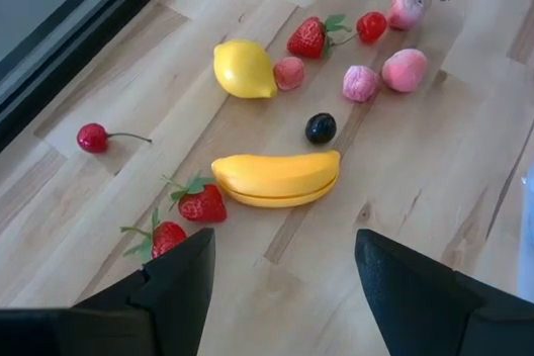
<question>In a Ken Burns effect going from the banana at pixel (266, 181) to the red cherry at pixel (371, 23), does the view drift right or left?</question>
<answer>right</answer>
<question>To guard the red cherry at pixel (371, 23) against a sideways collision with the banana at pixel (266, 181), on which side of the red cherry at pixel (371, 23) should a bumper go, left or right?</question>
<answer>left</answer>
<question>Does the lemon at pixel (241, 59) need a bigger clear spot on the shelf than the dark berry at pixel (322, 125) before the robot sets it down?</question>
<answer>yes</answer>
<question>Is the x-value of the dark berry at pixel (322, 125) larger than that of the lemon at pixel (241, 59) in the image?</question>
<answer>yes</answer>
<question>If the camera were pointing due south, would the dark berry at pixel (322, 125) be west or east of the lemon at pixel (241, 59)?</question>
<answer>west</answer>
